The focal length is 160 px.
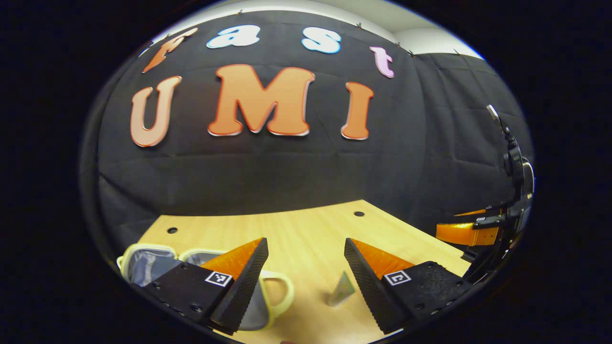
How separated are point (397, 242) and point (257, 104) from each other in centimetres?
79.0

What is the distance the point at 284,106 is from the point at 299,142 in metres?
0.177

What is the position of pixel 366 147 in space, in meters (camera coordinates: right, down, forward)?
(0.317, -0.163, 0.734)

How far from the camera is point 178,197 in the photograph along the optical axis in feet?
1.675

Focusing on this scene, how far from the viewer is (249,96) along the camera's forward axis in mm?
465

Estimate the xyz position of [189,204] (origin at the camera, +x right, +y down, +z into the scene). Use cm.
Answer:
(-53.0, 15.2, 54.3)

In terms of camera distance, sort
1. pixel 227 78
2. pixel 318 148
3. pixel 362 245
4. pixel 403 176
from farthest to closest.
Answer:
1. pixel 403 176
2. pixel 318 148
3. pixel 227 78
4. pixel 362 245

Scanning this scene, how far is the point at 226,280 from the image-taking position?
60mm

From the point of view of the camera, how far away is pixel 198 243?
1.343 feet

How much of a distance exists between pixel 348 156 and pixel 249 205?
532mm

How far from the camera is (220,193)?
1.900ft

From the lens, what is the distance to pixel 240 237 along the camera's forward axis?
1.637 ft

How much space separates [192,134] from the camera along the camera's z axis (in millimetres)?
449

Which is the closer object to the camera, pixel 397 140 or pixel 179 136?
pixel 179 136

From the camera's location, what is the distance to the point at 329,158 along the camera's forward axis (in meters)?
0.689

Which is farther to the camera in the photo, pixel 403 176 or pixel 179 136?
pixel 403 176

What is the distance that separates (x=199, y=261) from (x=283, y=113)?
64.2cm
